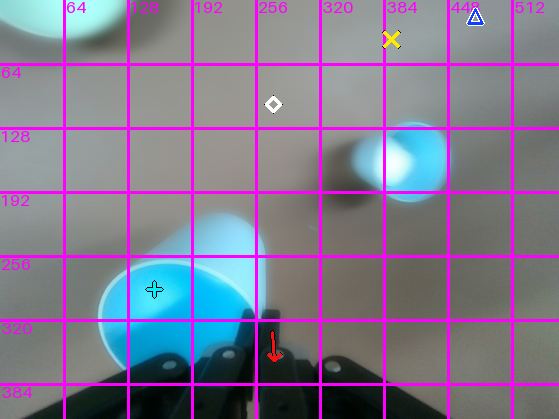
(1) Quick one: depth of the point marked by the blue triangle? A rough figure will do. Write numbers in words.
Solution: Three hundred eighty-six millimetres
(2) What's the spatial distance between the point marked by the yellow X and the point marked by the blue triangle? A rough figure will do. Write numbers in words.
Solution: One hundred six millimetres
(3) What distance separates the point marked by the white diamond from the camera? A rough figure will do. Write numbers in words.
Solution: Three hundred sixty-eight millimetres
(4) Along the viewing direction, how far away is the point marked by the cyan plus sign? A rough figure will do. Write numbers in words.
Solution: One hundred ninety-nine millimetres
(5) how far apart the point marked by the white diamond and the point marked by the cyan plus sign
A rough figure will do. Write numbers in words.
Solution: Two hundred forty-four millimetres
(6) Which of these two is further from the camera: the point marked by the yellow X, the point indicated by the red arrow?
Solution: The point marked by the yellow X
